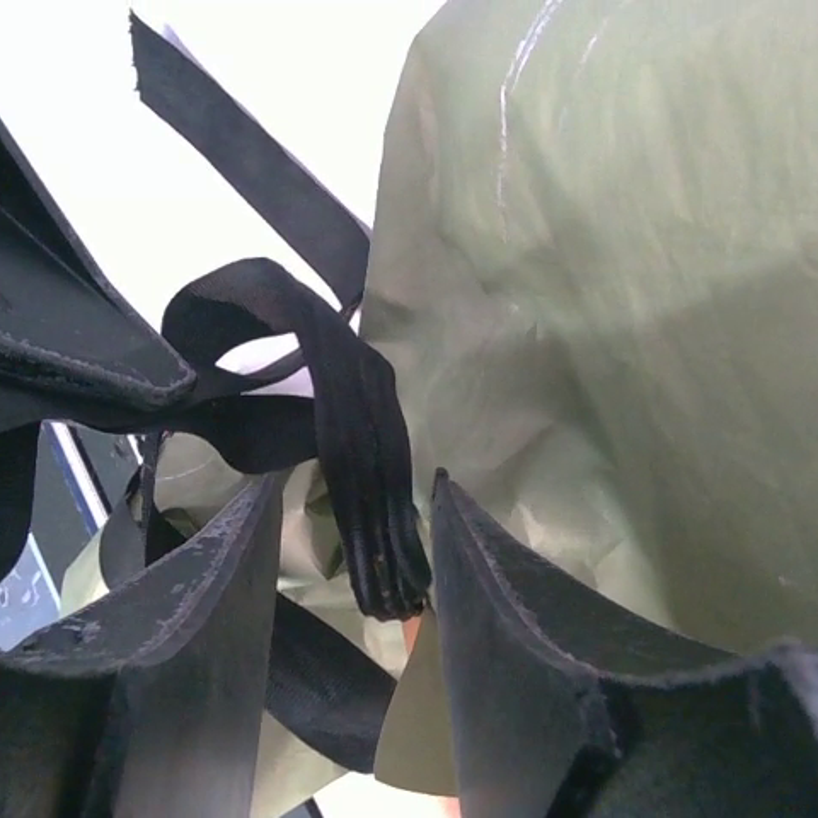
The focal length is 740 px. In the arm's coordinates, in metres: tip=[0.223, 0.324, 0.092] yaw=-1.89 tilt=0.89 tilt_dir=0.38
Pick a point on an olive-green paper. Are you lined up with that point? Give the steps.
Olive-green paper: at (679, 282)
Going straight down, the gripper lands at: (368, 486)
Gap right in the picture ~ 0.057 m
Gap up in the picture ~ 0.045 m
Picture right, in the arm's axes = (cos(yaw), sin(yaw)) = (cos(-1.89), sin(-1.89)) = (-0.314, -0.949)
Picture up, in the arm's axes = (-sin(yaw), cos(yaw)) = (0.949, -0.314)
Move = gap right * picture right + gap up * picture up = 0.057 * (-0.314, -0.949) + 0.045 * (0.949, -0.314) = (0.025, -0.068) m
New position = tip + move = (0.223, 0.324) + (0.025, -0.068) = (0.248, 0.256) m
Distance to move = sqrt(0.025**2 + (-0.068)**2) = 0.072 m
Lined up (within 0.02 m)? 0.072 >= 0.02, so no
